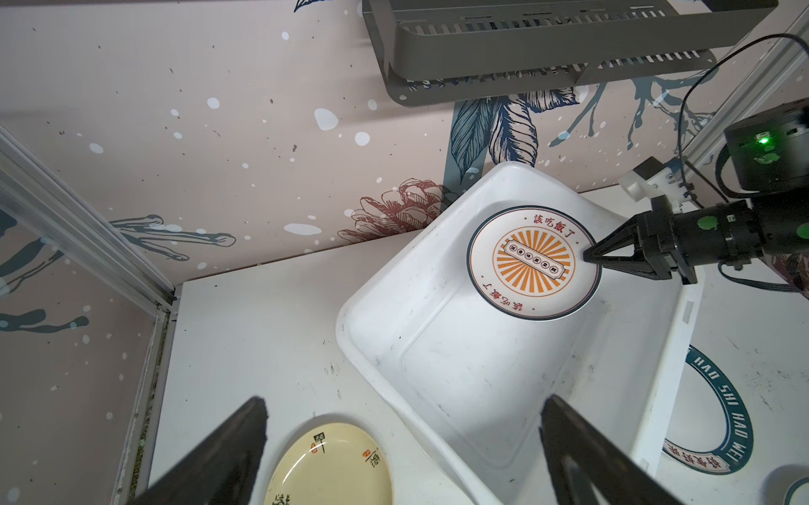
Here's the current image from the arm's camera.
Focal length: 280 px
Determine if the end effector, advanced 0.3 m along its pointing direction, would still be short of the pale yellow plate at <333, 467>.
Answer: No.
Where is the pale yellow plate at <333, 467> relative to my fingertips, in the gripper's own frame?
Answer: Left by 0.085 m, then down by 0.307 m, then forward by 0.144 m.
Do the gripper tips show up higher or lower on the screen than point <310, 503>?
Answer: Higher.
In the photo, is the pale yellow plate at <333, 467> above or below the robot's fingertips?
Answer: Below.
